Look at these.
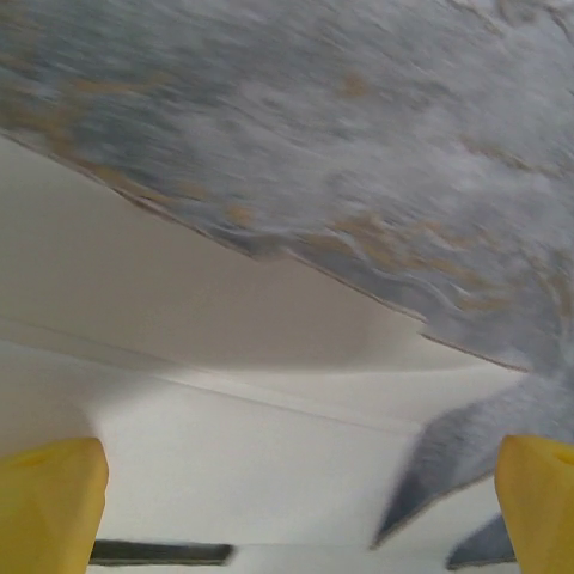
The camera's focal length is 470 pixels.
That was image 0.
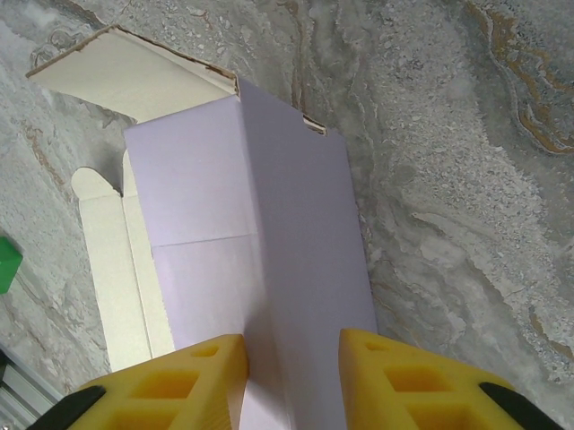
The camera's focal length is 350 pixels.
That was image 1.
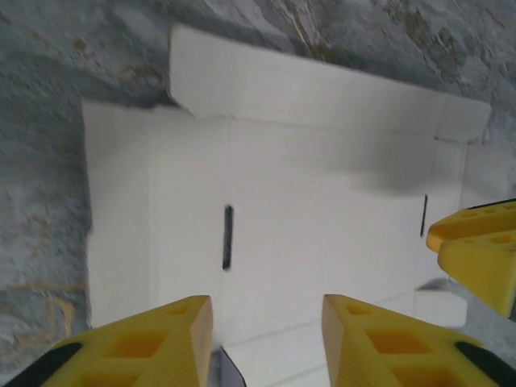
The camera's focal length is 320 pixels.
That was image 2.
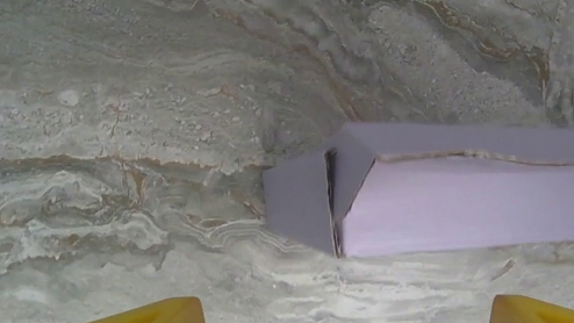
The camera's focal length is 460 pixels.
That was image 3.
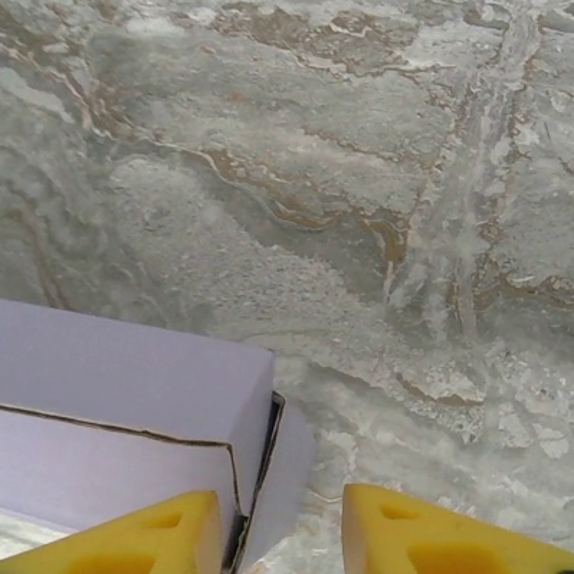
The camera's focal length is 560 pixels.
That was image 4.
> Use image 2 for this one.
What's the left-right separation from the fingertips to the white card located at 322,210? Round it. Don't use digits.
four centimetres right
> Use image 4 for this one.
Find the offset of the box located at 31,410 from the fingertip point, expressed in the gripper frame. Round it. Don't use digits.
five centimetres left, zero centimetres up, three centimetres forward
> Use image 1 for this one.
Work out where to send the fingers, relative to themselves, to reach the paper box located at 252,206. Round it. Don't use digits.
one centimetre left, four centimetres up, one centimetre forward
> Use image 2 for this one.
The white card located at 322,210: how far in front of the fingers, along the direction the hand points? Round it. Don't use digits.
fourteen centimetres
